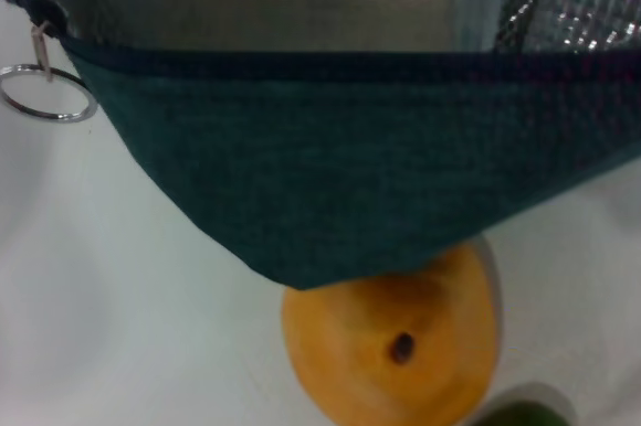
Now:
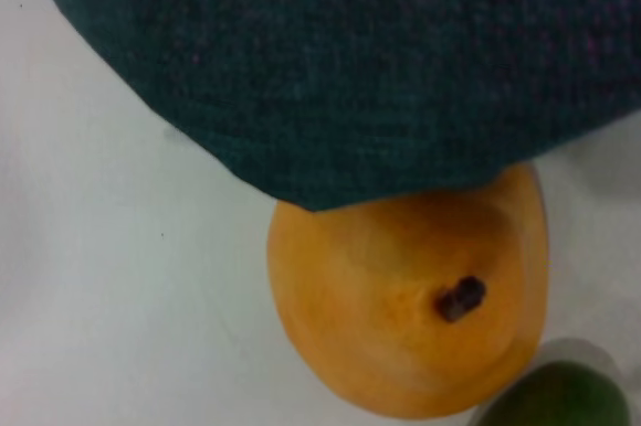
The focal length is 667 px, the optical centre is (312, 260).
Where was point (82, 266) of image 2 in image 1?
[139, 329]
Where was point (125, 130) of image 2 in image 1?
[172, 222]
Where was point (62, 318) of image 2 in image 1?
[123, 371]
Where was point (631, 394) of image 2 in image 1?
[578, 423]
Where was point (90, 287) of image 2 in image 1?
[145, 346]
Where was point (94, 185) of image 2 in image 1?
[148, 266]
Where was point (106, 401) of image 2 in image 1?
out of view
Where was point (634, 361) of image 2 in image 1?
[579, 396]
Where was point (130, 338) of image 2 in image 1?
[177, 386]
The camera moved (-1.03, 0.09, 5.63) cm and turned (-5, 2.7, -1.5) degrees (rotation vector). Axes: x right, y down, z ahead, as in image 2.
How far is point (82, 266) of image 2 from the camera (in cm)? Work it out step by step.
Same point in image 1: (139, 329)
Lens distortion: small
Without the rotation = (139, 329) rotated by (5, -2.7, 1.5) degrees = (105, 266)
Parallax in x = 105 - 82 = 23 px
Pixels from centre = 105 - 312 = -207 px
Depth = (focal length * move right - pixels from centre * move ahead) / parallax = (667 * (-1.03) - (-207) * 5.63) / 23 = (-687.01 - (-1165.41)) / 23 = 478.4 / 23 = 20.8 cm
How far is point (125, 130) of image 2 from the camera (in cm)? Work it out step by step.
Same point in image 1: (172, 222)
Lens distortion: small
Without the rotation = (172, 222) rotated by (5, -2.7, 1.5) degrees = (139, 158)
Parallax in y = 158 - 130 = 28 px
Pixels from centre = 158 - 260 = -102 px
Depth = (focal length * move down - pixels from centre * move ahead) / parallax = (667 * 0.09 - (-102) * 5.63) / 28 = (60.03 - (-574.26)) / 28 = 634.29 / 28 = 22.7 cm
